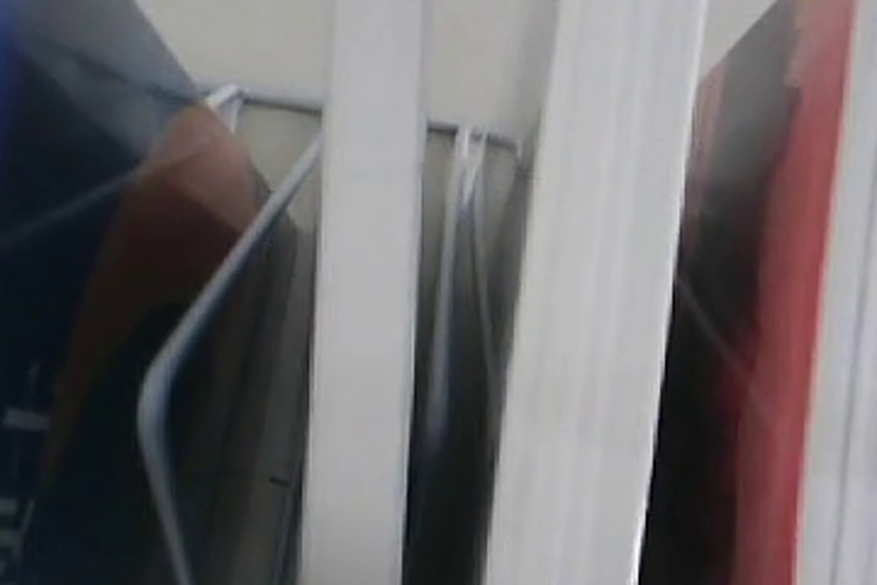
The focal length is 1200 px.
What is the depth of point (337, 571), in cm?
13.1
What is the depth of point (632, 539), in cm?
13.4
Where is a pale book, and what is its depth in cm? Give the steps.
Position in the image: (600, 359)
Edge pixels: (499, 449), (652, 467)
Apparent span = sqrt((652 - 499)^2 + (467 - 449)^2) = 154 px
Actual span ≈ 1.7 cm
Depth = focal length * actual span / apparent span = 1200 * 1.7 / 154 = 13.2 cm
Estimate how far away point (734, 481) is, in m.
0.16
